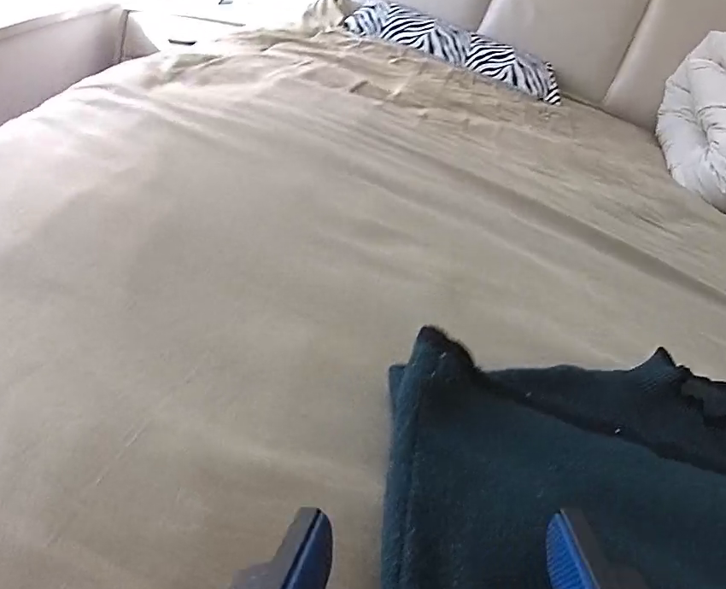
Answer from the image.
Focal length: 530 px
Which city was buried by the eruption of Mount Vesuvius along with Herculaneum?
Pompeii
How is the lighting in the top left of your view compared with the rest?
Very bright, washed out
Where along the depth axis is the bed @ [139, 346], counting from the camera? Use a full sentence.
The camera sees the bed @ [139, 346] at a depth of 23.9 cm.
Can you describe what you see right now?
I see a bed with a beige sheet, a dark teal folded garment or cloth near my gripper, a zebra-striped pillow by a pale padded headboard, and a puffy white bundle of bedding on the right.
distance camera the surface at [653, 55]
Use a full sentence.
Measured from the camera, the surface at [653, 55] is 138.7 cm away.
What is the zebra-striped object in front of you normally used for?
Resting the head or cushioning
Give me the range from the camera to the surface at [589, 586]. Use a full sentence.
The image puts the surface at [589, 586] at a depth of 7.5 cm.
